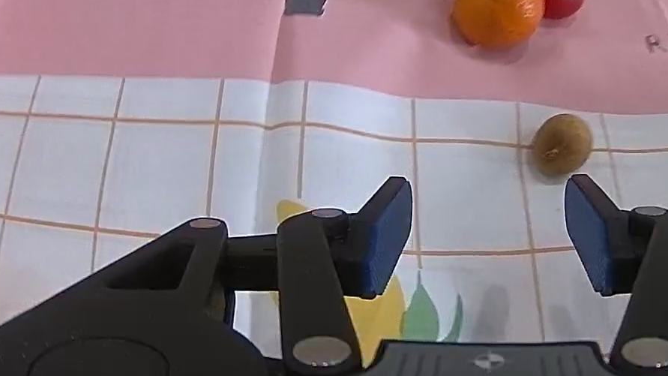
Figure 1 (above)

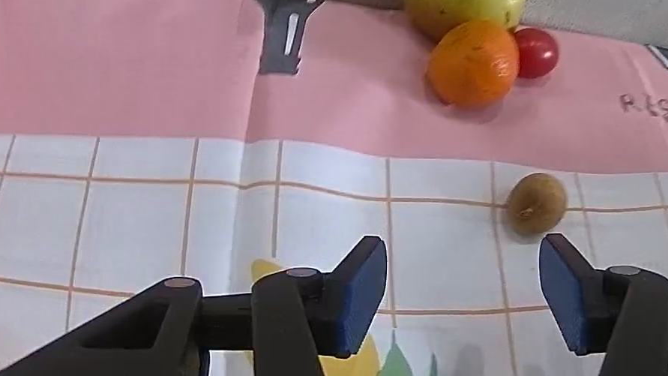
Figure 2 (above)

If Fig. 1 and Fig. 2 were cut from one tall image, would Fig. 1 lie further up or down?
Down
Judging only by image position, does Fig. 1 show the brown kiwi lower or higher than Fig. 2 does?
Higher
